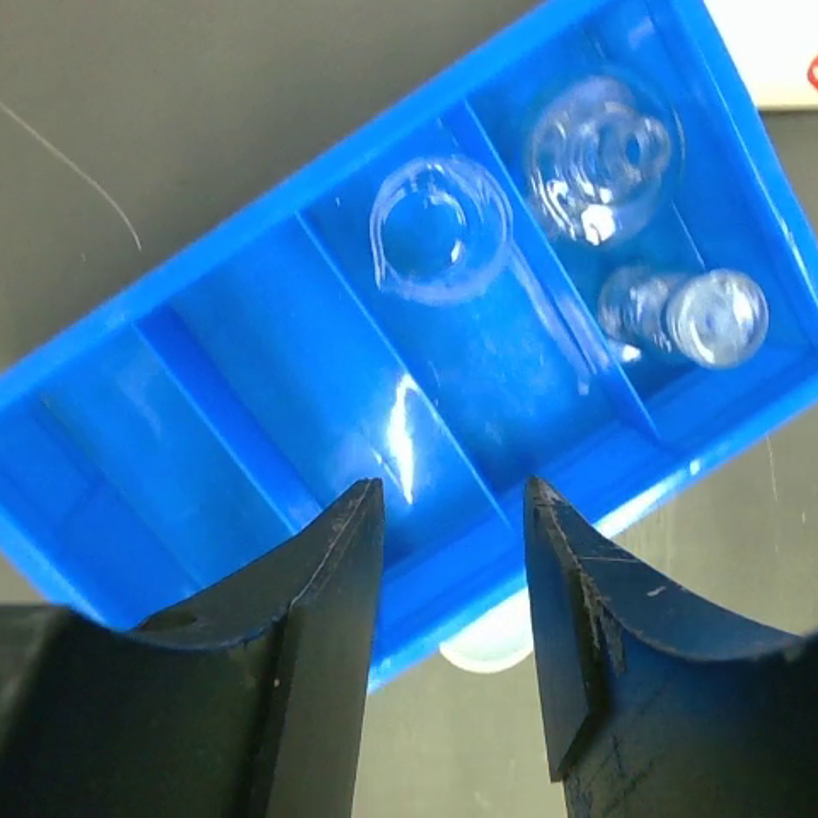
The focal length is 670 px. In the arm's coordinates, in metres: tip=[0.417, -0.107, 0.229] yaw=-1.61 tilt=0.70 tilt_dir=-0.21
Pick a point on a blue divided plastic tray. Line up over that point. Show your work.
Blue divided plastic tray: pixel (186, 426)
Where the gripper would land: (401, 374)
Offset right in the image ≈ -0.113 m
Offset up in the image ≈ -0.024 m
Image right, in the arm's axes = (cos(yaw), sin(yaw)) = (cos(-1.61), sin(-1.61)) = (-0.039, -0.999)
Image up, in the arm's axes = (-sin(yaw), cos(yaw)) = (0.999, -0.039)
Move = offset right × image right + offset up × image up = -0.113 × (-0.039, -0.999) + (-0.024) × (0.999, -0.039) = (-0.020, 0.114) m
Goal = tip + move = (0.417, -0.107) + (-0.020, 0.114) = (0.397, 0.007) m
Length of the move = √((-0.020)² + 0.114²) = 0.116 m
Lined up before the move (within 0.02 m)? 0.116 ≥ 0.02, so no
